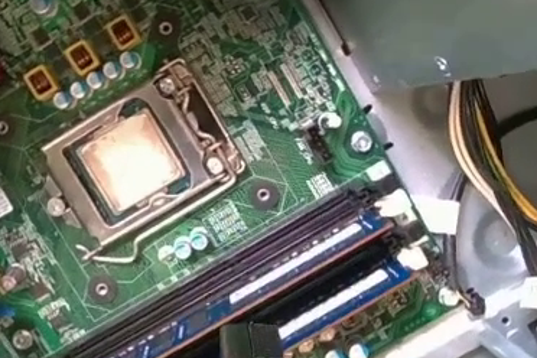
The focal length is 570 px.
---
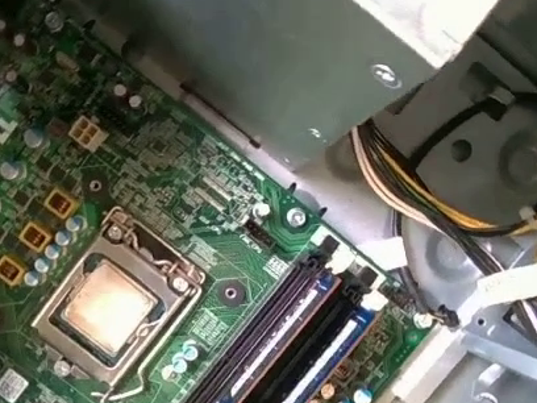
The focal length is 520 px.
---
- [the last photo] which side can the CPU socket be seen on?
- left
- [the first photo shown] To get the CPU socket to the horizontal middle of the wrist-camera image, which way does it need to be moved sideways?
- right
